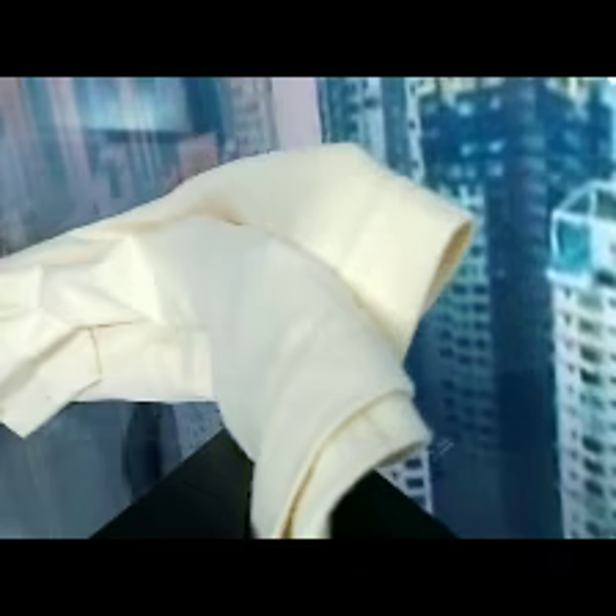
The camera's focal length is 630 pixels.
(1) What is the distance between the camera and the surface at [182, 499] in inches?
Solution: 5.2 inches.
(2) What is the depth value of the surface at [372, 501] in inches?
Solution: 5.4 inches.
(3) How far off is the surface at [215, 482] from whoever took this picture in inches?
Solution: 5.5 inches.
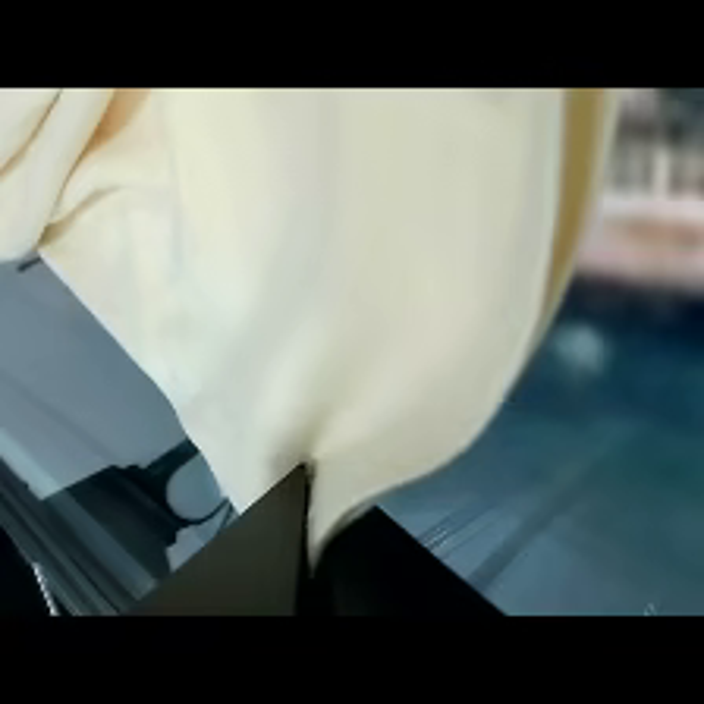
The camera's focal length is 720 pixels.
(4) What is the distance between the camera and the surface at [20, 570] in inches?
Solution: 23.1 inches.
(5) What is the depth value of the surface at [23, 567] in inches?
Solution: 23.0 inches.
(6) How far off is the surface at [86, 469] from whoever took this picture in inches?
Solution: 18.4 inches.
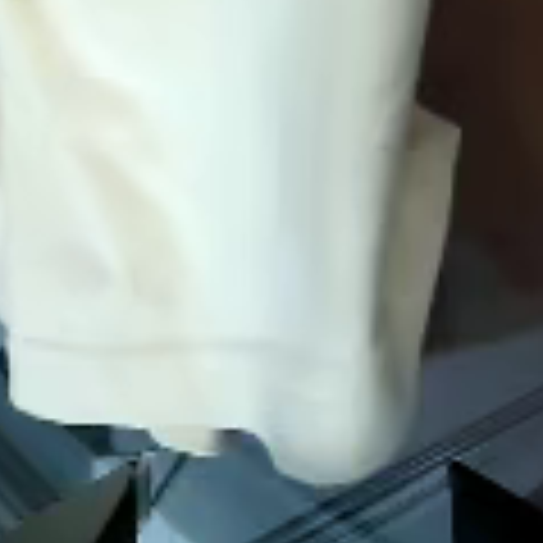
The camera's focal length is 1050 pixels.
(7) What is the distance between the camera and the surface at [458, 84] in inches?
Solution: 8.1 inches.
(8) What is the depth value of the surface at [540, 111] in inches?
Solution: 7.5 inches.
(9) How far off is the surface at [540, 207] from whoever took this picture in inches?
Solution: 7.8 inches.
